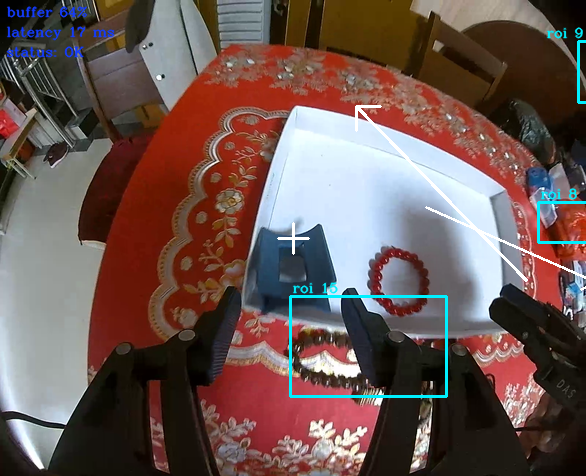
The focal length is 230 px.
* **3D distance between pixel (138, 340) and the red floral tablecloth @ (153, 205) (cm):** 13
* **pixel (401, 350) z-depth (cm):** 7
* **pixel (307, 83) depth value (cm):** 28
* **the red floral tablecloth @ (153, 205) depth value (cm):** 20
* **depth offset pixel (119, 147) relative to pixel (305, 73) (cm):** 30
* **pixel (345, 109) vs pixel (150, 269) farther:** pixel (345, 109)
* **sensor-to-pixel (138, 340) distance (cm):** 16
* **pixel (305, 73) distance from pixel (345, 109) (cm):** 11
